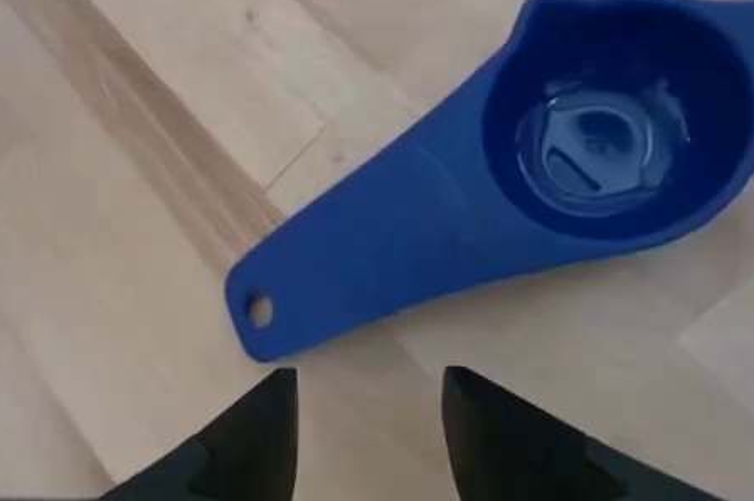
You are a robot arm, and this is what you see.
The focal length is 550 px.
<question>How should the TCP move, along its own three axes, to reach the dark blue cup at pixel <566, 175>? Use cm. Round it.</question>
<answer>right: 4, up: 4 and forward: 2</answer>
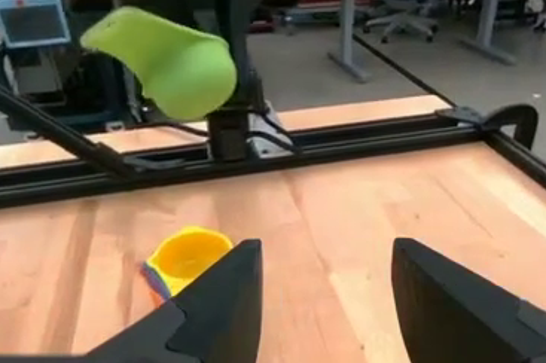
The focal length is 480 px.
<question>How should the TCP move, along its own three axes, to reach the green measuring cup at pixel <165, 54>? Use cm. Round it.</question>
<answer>left: 8, up: 2 and forward: 19</answer>
